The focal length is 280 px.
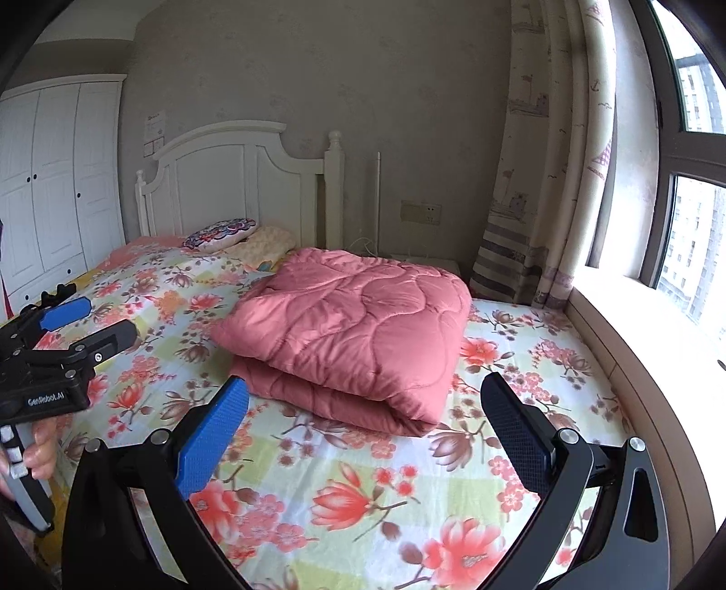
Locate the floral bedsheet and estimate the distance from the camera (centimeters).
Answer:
[345, 495], 20.7 centimeters

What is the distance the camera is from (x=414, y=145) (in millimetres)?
1069

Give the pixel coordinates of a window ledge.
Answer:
[635, 309]

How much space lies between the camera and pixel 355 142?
1108mm

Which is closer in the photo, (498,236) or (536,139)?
(536,139)

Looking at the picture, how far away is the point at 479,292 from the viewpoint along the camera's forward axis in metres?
0.95

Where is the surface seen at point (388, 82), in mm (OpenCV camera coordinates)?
(104, -952, 953)

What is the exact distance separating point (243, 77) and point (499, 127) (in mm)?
1294

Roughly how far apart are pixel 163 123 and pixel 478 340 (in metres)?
2.04

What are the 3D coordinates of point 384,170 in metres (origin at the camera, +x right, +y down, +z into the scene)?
(0.089, -0.570, 1.146)

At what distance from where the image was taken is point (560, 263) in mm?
511

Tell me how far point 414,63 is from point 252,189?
98.6 cm

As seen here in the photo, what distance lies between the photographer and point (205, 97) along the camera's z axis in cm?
108.4

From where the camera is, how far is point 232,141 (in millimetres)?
1156

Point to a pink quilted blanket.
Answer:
(354, 331)

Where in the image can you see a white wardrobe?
(50,182)

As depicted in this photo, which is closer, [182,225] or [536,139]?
[536,139]

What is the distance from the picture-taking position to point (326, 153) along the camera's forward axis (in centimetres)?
110.3

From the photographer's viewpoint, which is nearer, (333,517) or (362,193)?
(333,517)

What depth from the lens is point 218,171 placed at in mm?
1239

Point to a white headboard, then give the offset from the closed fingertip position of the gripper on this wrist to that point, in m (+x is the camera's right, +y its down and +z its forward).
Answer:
(236, 182), offset (-0.662, -0.645, 1.122)

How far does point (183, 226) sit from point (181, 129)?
0.62 m
